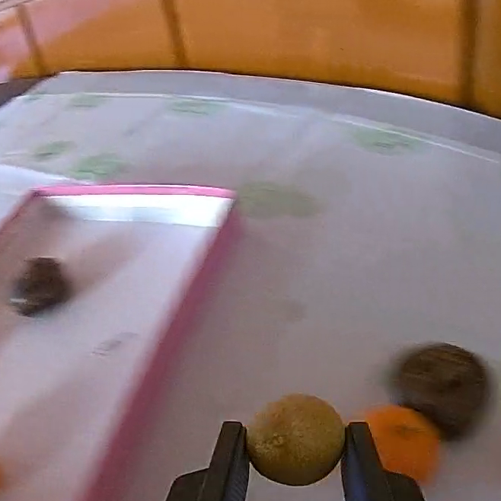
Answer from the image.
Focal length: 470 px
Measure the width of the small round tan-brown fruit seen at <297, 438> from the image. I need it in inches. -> 0.9 inches
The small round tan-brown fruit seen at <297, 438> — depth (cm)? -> It's 10.6 centimetres away.
